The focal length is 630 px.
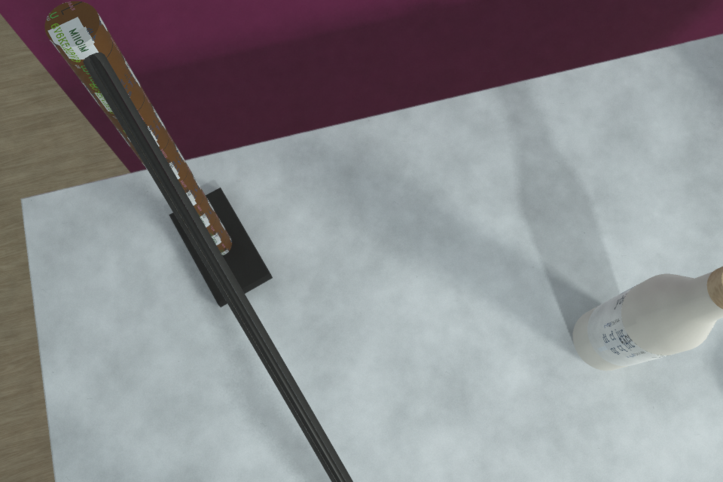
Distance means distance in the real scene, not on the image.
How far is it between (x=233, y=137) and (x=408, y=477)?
775mm

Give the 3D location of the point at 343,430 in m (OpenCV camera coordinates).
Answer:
(-0.017, 0.175, 0.584)

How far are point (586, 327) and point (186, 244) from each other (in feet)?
1.27

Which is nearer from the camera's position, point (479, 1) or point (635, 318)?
point (635, 318)

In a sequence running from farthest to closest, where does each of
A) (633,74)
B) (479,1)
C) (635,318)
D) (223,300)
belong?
(479,1)
(633,74)
(223,300)
(635,318)

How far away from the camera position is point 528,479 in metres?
0.57

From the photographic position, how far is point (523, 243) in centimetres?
64.2

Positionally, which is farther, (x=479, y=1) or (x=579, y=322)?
(x=479, y=1)

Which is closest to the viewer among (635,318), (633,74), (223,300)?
(635,318)

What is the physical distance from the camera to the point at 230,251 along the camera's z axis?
61.8 centimetres

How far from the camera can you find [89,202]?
64.7 cm

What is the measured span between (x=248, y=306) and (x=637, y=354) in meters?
0.33

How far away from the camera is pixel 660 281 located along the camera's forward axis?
0.47 metres

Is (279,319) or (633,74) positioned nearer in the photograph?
(279,319)

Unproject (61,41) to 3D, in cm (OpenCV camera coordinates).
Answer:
(-13.7, -9.1, 28.9)

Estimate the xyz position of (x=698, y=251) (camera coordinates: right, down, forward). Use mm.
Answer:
(342, 10, 643)

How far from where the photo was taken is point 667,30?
1232 millimetres

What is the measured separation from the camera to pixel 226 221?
0.63 meters

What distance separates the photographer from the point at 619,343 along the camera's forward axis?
1.708ft

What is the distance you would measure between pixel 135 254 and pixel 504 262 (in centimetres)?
36.8

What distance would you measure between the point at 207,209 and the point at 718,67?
583 mm

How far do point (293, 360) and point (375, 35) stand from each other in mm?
589

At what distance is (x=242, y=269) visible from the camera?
24.12 inches
